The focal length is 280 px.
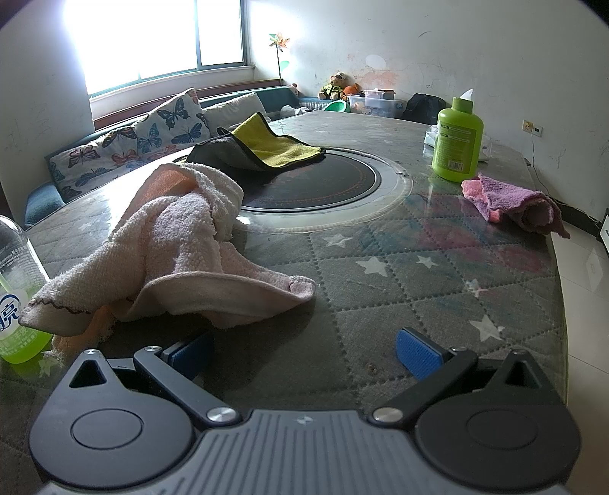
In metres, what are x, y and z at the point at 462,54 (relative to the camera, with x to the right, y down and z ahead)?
(1.226, -1.631, 1.484)

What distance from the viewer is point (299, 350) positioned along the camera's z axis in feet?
0.50

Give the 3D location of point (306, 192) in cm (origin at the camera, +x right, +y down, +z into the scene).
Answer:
(0.2, -8.6, 33.0)

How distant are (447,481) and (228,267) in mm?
140

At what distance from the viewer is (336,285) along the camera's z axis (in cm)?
19.4

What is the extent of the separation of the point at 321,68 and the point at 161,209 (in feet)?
9.40

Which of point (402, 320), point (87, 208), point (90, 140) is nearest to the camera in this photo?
point (402, 320)

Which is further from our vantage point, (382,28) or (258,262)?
(382,28)

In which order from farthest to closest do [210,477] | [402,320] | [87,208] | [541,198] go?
[87,208]
[541,198]
[402,320]
[210,477]

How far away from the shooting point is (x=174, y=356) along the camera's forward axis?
9.1cm

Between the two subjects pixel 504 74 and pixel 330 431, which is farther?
pixel 504 74

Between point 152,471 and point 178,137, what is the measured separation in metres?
2.00

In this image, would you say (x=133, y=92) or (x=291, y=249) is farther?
(x=133, y=92)

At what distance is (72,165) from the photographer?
3.735ft

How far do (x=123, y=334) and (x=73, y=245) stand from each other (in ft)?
0.70

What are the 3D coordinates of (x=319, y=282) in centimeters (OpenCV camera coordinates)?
(1.1, 1.3, 19.8)

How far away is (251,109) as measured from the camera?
2001 millimetres

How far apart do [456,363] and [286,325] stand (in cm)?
10.8

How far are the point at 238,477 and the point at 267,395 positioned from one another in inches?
3.86

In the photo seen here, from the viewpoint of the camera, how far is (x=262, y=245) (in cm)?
23.6

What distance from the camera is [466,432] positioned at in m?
0.04

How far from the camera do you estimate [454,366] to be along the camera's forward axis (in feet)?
0.25

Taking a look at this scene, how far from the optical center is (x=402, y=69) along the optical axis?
1.88m
